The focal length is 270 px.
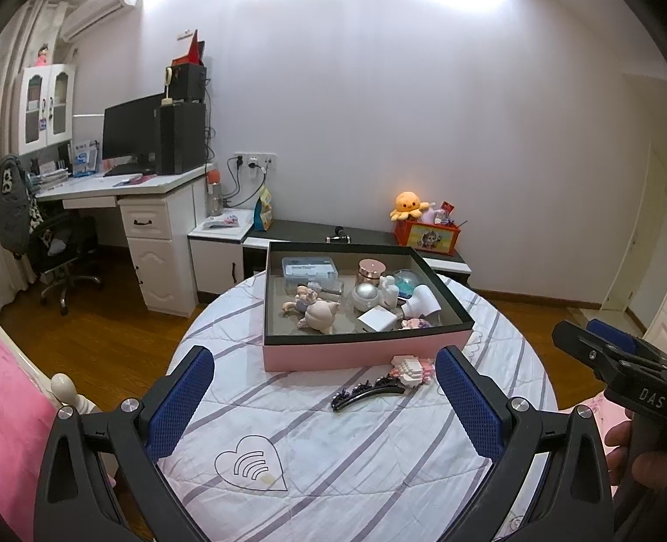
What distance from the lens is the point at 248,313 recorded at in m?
0.38

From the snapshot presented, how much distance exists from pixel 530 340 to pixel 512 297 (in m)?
0.46

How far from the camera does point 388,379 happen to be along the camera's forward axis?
0.984ft

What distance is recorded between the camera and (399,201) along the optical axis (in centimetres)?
135.5

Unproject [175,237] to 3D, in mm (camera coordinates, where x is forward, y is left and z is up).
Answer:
(1089, 732, 159)

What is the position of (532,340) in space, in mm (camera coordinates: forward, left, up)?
(1438, -1384, -476)

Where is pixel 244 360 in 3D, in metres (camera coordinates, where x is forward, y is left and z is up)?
(0.303, 0.108, -0.110)

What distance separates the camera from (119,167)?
4.027 ft

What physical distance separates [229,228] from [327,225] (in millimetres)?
562

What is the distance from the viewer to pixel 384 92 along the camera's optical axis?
46.73 inches

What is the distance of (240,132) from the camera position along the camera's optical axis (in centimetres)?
129.9

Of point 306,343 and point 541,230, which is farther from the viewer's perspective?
point 541,230

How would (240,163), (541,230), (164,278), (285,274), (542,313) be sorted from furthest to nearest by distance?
(542,313)
(541,230)
(240,163)
(164,278)
(285,274)

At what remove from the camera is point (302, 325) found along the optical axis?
0.36 meters

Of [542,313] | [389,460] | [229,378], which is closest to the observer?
[389,460]

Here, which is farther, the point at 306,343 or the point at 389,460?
the point at 306,343

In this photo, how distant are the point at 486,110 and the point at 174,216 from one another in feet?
5.82

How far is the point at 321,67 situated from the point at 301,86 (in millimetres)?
158

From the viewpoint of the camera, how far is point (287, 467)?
0.648 feet

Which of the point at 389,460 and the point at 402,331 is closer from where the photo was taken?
the point at 389,460

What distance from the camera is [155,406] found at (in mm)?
62

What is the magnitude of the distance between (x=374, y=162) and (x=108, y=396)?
1.77m

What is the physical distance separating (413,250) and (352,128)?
1.07 metres
